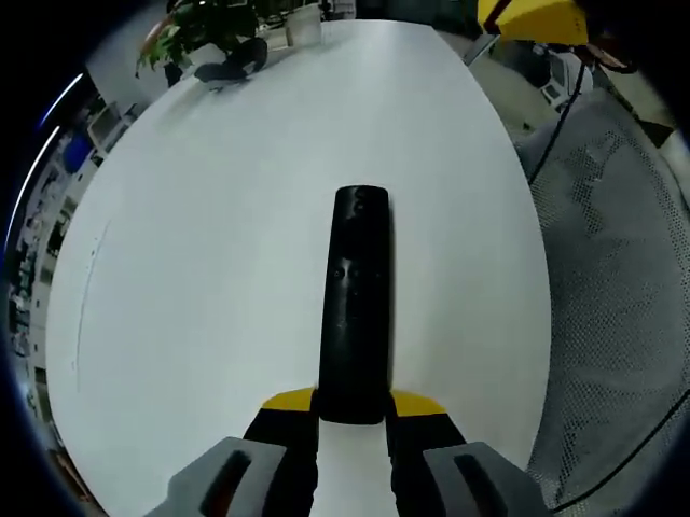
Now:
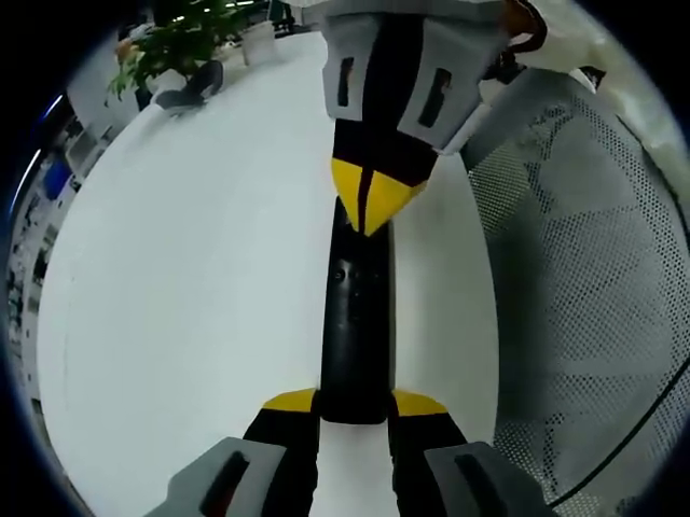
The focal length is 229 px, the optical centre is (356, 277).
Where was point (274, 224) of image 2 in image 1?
hidden
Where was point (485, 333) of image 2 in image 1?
[541, 338]
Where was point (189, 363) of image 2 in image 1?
[244, 356]
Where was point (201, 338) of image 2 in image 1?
[261, 330]
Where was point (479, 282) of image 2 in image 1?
[538, 291]
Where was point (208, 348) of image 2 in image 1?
[271, 341]
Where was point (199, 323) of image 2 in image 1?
[261, 313]
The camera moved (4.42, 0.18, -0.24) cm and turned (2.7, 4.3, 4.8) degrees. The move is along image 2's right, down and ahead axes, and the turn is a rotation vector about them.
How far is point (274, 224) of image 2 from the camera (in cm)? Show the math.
Same point in image 1: hidden, so can't triangulate
Depth ≈ 16.6 cm
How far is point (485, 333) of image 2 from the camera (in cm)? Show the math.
Same point in image 1: (541, 338)
Lens distortion: too large to triangulate
Depth ≈ 13.7 cm
